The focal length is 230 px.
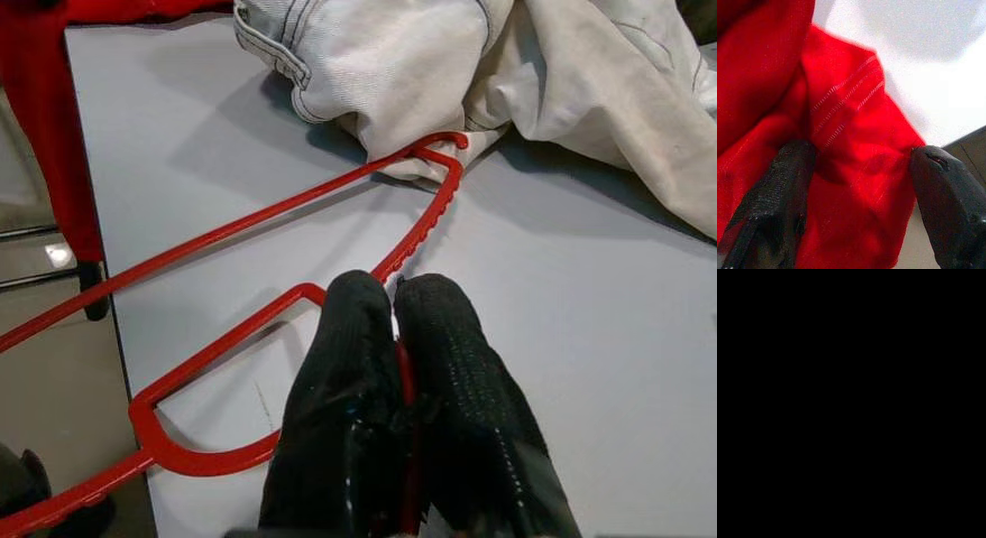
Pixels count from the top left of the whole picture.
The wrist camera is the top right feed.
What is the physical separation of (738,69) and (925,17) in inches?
4.90

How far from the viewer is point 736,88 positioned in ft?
0.261

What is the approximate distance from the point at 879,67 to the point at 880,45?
49mm

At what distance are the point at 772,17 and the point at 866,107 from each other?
5.1cm

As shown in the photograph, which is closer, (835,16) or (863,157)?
(863,157)

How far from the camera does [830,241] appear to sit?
0.319 ft

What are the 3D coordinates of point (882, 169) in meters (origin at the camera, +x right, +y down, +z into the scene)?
(0.013, 0.016, 0.102)

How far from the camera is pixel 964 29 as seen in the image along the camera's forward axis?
14.3 cm

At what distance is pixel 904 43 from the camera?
0.146 meters

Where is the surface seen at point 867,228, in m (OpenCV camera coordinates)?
(0.007, 0.041, 0.101)

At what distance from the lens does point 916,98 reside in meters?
0.134

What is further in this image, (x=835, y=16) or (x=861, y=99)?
(x=835, y=16)

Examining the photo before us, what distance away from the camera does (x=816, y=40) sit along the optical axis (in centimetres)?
10.5

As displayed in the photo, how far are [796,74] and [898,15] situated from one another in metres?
0.093

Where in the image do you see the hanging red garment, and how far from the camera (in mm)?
(846,112), 100 mm

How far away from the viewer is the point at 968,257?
6.3 centimetres

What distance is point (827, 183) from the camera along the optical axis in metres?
0.102
